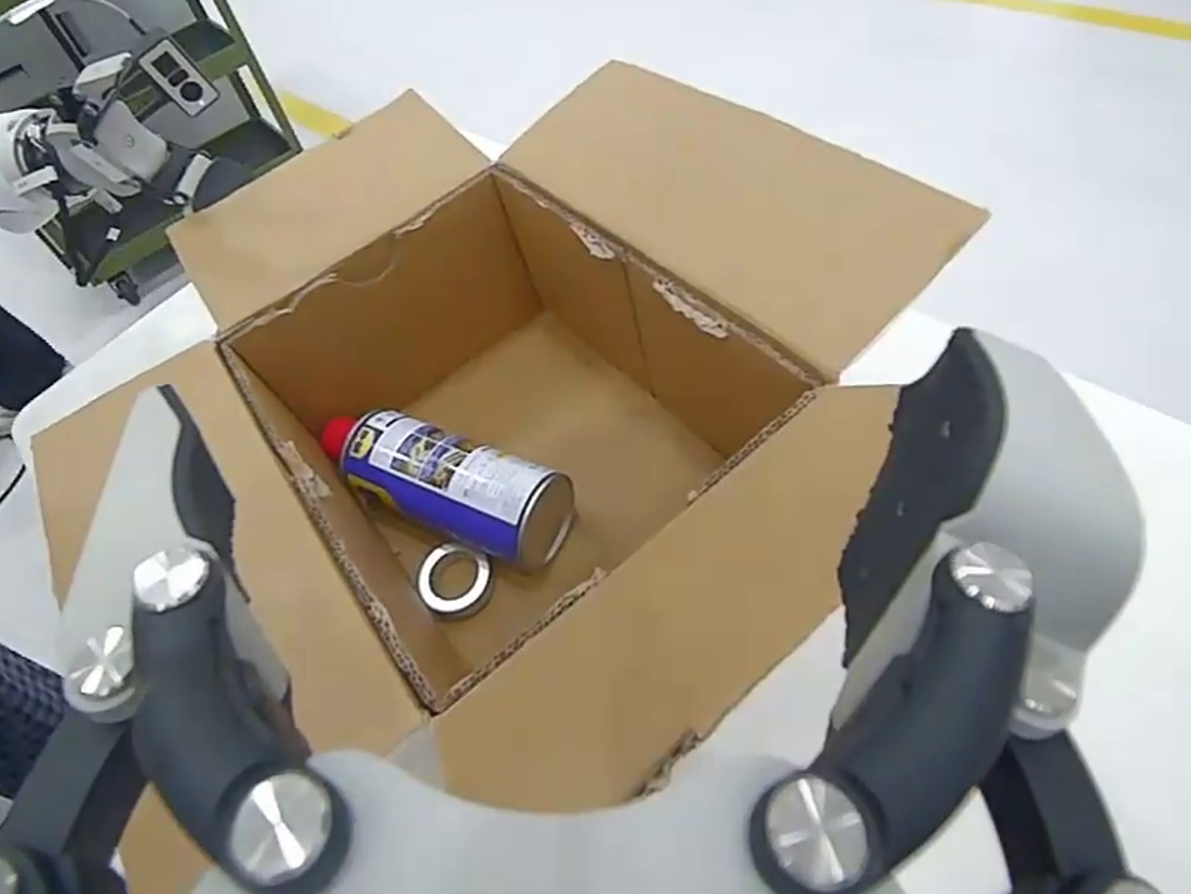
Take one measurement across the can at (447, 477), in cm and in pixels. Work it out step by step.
Physical span ≈ 6.3 cm
Edge pixels: (429, 529), (463, 437)
Span in pixels = √((463 − 429)² + (529 − 437)²) = 98 px
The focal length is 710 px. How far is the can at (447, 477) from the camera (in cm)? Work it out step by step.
Depth = focal length × physical span / span in pixels = 710 × 6.3 / 98 = 45.6 cm
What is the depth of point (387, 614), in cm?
32.4
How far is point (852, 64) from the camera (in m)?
1.977
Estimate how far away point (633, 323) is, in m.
0.481
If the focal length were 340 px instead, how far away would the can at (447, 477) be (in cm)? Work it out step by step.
Depth = focal length × physical span / span in pixels = 340 × 6.3 / 98 = 21.9 cm
